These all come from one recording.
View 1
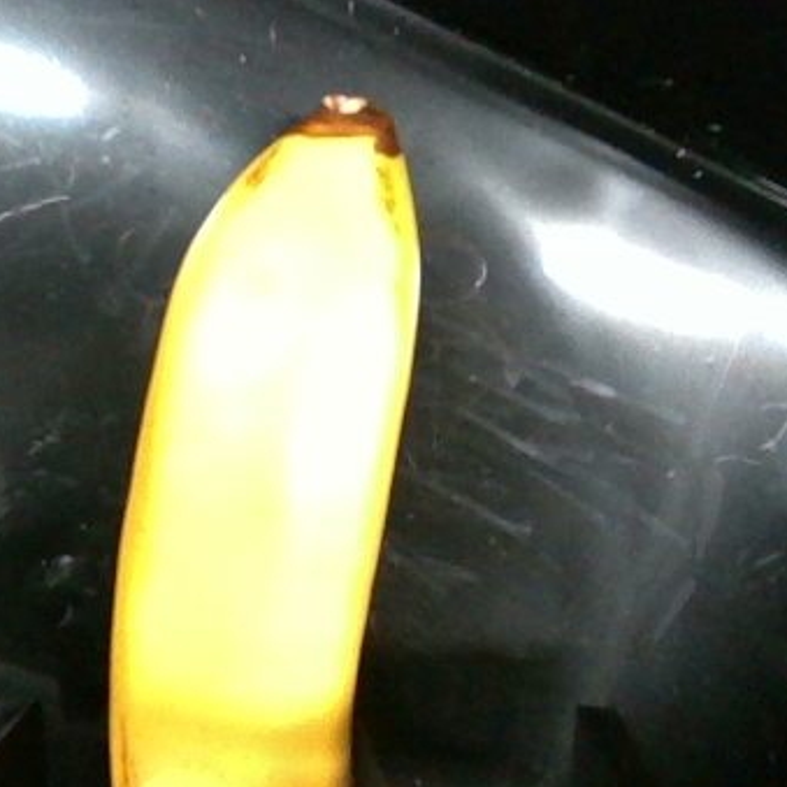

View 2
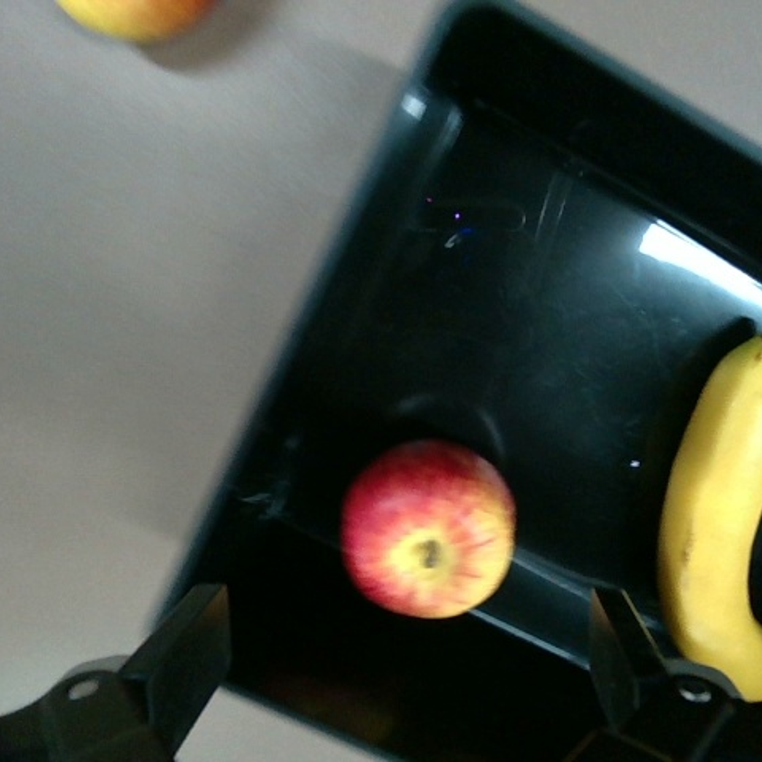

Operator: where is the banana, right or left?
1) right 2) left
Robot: 1)
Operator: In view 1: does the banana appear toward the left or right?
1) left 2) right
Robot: 1)
